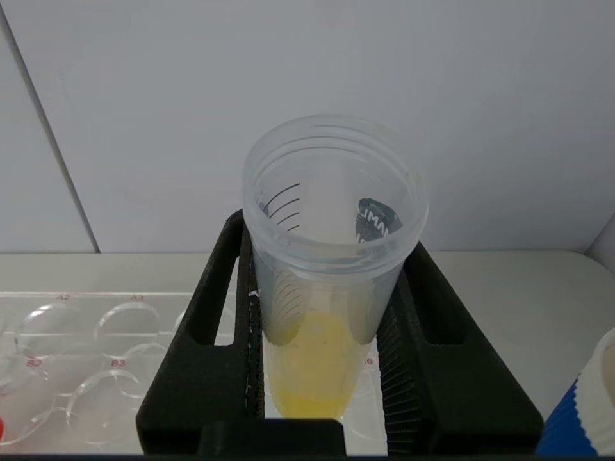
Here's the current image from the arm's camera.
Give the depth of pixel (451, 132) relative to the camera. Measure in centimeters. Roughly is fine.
27 centimeters.

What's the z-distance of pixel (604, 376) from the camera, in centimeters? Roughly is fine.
Its depth is about 18 centimeters.

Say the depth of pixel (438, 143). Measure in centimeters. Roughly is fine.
About 28 centimeters.

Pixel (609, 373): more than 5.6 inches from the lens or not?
Yes.

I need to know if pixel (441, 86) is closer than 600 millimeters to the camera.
Yes.

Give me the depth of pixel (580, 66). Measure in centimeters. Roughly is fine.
Maybe 25 centimeters.

